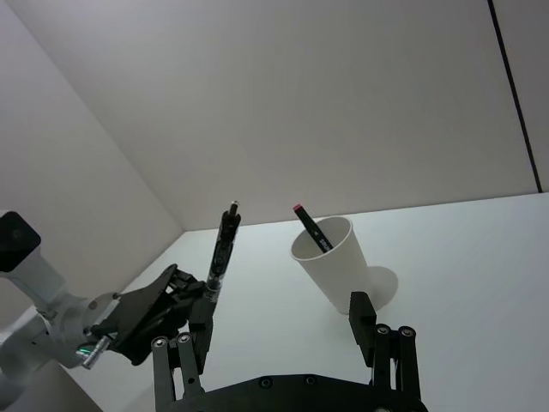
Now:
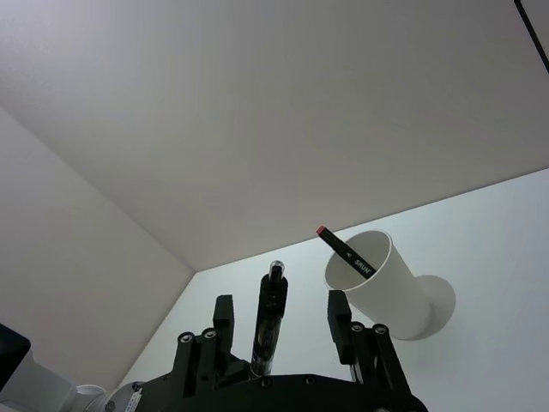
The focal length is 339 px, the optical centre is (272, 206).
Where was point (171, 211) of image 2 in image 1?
[173, 169]
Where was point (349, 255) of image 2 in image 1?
[316, 233]
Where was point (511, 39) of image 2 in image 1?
[490, 78]
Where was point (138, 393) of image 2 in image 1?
[117, 300]
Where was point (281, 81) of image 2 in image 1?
[293, 71]
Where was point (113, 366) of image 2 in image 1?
[94, 297]
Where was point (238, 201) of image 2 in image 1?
[236, 172]
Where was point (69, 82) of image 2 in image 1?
[103, 30]
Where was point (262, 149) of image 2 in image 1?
[265, 129]
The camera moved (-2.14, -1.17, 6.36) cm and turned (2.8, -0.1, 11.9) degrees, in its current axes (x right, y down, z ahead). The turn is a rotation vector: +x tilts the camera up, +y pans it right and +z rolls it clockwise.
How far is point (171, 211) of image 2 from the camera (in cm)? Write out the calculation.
Match in image 1: (173, 169)
Lens distortion: small
With the camera's turn undone = (173, 169) rotated by (-2.8, 0.1, -11.9) degrees = (170, 207)
Disparity in y = 207 − 211 = -4 px, too small to triangulate
Estimated depth ≈ 86.3 cm
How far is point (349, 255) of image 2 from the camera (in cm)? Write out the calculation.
Match in image 1: (316, 233)
Lens distortion: small
With the camera's turn undone = (316, 233) rotated by (-2.8, 0.1, -11.9) degrees = (323, 240)
Disparity in x = 323 − 349 = -26 px
Pixels from centre = 323 − 272 = 51 px
Depth = (focal length × move right − pixels from centre × move ahead) ÷ disparity = (339 × (-2.14) − 51 × 6.36) ÷ (-26) = (-725.46 − 324.36) ÷ (-26) = -1049.82 ÷ (-26) = 40.4 cm
